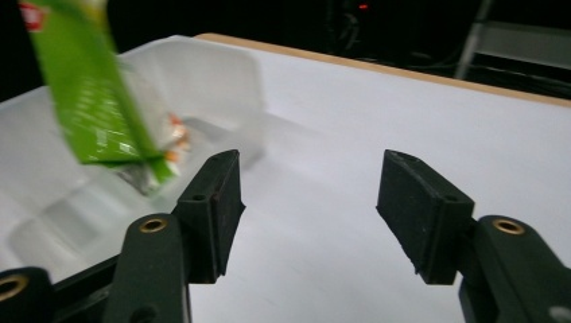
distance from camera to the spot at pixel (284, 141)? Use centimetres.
31 cm
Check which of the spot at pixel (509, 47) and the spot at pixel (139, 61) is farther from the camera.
the spot at pixel (509, 47)
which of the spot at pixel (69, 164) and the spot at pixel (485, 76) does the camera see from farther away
the spot at pixel (485, 76)
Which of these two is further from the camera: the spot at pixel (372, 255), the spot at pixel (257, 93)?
the spot at pixel (257, 93)
